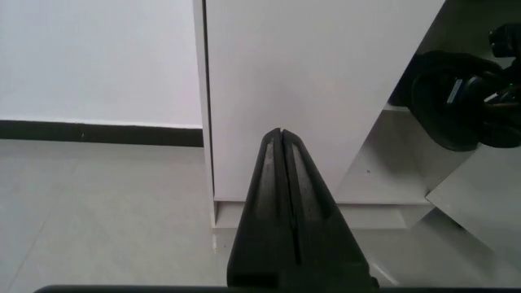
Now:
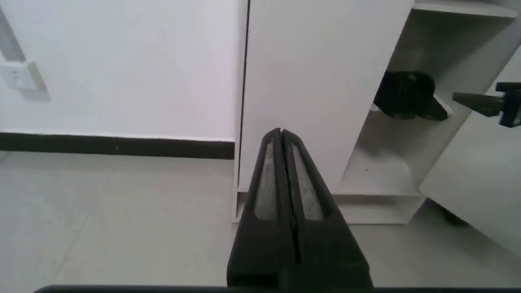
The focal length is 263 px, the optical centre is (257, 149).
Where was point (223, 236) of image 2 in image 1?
[198, 243]
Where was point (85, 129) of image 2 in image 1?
[41, 114]
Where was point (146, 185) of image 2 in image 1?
[113, 179]
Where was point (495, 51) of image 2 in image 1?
out of view
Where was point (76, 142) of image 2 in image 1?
[31, 128]
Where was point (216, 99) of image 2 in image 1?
[192, 81]
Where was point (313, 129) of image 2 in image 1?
[301, 135]
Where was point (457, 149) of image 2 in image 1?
[485, 160]
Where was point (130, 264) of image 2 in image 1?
[90, 278]
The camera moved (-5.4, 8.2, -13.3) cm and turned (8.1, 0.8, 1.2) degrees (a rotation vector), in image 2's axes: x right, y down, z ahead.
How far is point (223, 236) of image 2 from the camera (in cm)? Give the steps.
Match in image 1: (198, 243)
Lens distortion: small
With the camera's turn undone = (198, 243) rotated by (-8.1, -0.8, -1.2) degrees = (193, 289)
Shift in y = 289 - 236 = 53 px
Pixels from centre = 289 - 149 = 140 px
Depth = (focal length · move down - pixels from centre · move ahead) / shift = (263 · 8.2 - 140 · (-13.3)) / 53 = (2156.6 - (-1862)) / 53 = 4018.6 / 53 = 75.8 cm
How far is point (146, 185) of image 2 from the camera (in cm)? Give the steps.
Match in image 1: (113, 179)
Lens distortion: small
With the camera's turn undone = (113, 179) rotated by (-8.1, -0.8, -1.2) degrees = (105, 221)
Shift in x = 105 - 146 = -41 px
Pixels from centre = 105 - 257 = -152 px
Depth = (focal length · move right - pixels from centre · move ahead) / shift = (263 · (-5.4) - (-152) · (-13.3)) / (-41) = (-1420.2 - 2021.6) / (-41) = -3441.8 / (-41) = 83.9 cm
